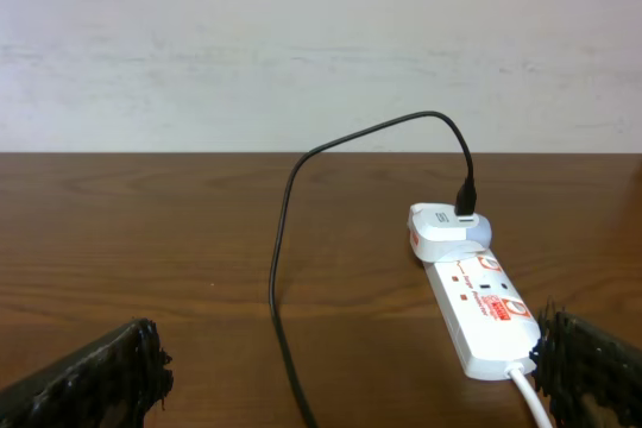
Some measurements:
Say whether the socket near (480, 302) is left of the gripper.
Nope.
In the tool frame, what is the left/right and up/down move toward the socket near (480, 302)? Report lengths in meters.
0.108 meters right and 0.122 meters down.
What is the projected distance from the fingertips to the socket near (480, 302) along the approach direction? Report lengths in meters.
0.178 meters.
